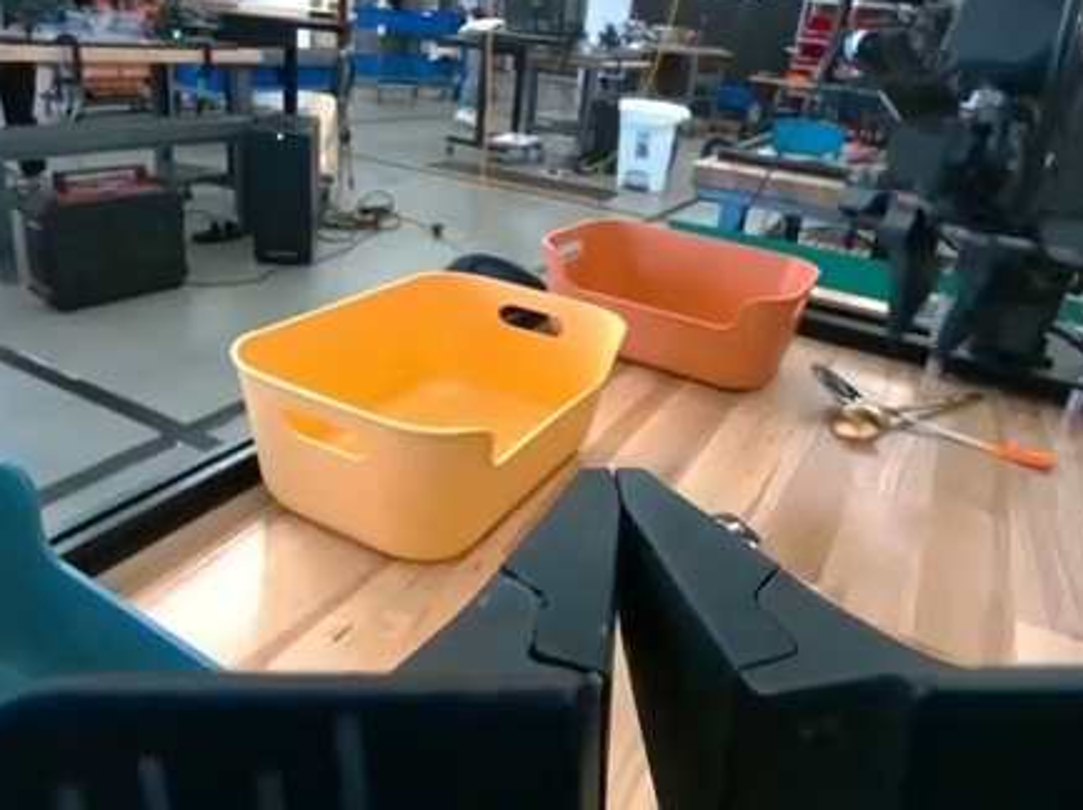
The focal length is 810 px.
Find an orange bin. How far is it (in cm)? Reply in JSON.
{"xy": [706, 296], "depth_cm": 71.2}
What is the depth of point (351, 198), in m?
4.76
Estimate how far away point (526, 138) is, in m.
5.49
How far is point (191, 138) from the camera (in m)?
3.45
